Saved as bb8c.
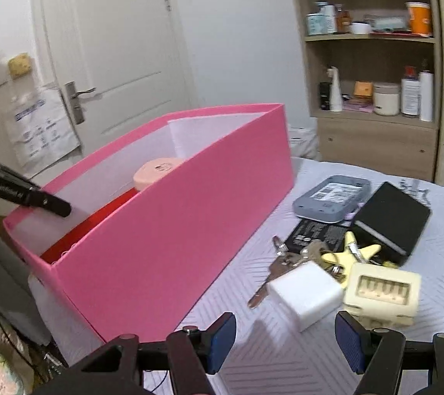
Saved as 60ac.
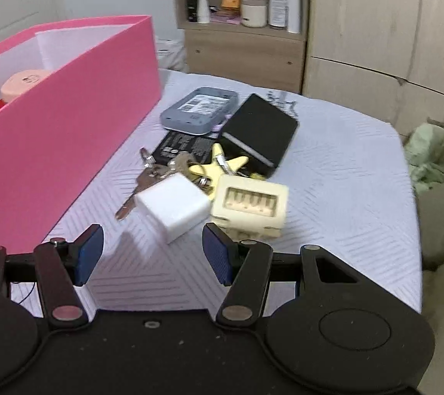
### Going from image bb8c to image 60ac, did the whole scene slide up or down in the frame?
up

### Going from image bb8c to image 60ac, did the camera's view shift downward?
yes

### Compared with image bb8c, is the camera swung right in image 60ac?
yes

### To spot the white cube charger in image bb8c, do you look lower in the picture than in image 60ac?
yes

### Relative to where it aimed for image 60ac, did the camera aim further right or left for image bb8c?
left

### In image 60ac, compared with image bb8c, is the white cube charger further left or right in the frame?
left

